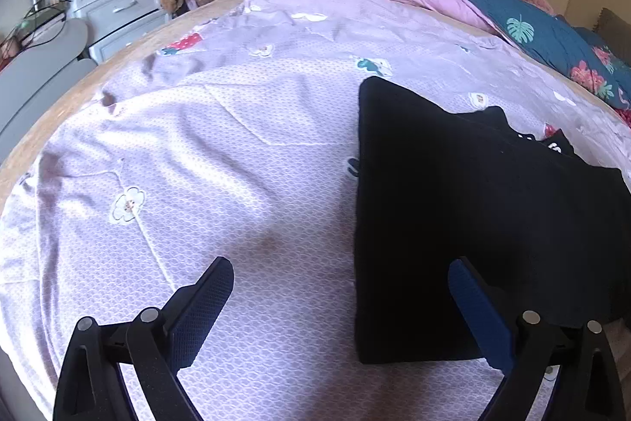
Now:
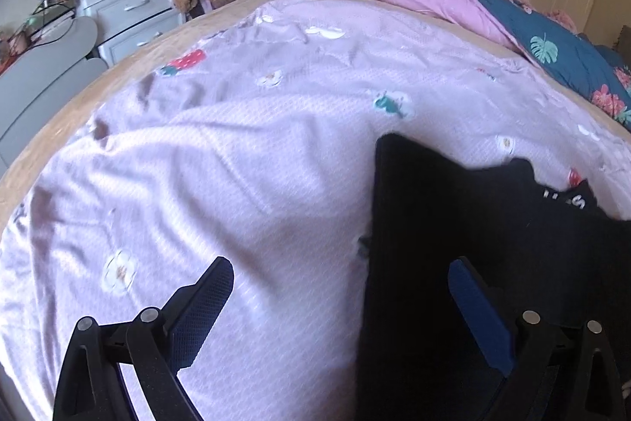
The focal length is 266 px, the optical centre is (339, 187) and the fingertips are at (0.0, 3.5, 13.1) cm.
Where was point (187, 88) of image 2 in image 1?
[187, 62]
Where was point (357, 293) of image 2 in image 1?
[350, 201]
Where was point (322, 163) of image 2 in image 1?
[313, 108]
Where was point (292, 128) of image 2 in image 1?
[285, 84]
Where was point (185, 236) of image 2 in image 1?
[193, 166]
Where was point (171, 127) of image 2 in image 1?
[177, 89]
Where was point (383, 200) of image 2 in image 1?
[370, 127]
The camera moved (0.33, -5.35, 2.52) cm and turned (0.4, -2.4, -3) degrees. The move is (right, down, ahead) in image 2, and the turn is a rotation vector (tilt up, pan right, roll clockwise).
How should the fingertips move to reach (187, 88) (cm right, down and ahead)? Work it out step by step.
In image 1: (187, 62)
Lens distortion: too large to triangulate
Depth by eye ≈ 26.1 cm
Right of the camera ≈ -18.0 cm
Down from the camera ≈ -11.7 cm
From the fingertips = (right, down, depth) - fingertips = (-18.0, -11.7, 26.1) - (0.0, 3.5, 13.1) = (-18.0, -15.2, 13.0) cm
Between the fingers? no
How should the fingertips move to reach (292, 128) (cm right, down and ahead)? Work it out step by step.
In image 1: (285, 84)
Lens distortion: too large to triangulate
Depth by eye ≈ 22.9 cm
Right of the camera = (x - centre x) × depth / focal length = (292 - 339) × 22.9 / 266 = -4.0 cm
Down from the camera = (y - centre y) × depth / focal length = (128 - 187) × 22.9 / 266 = -5.1 cm
From the fingertips = (right, down, depth) - fingertips = (-4.0, -5.1, 22.9) - (0.0, 3.5, 13.1) = (-4.0, -8.6, 9.8) cm
Between the fingers? no
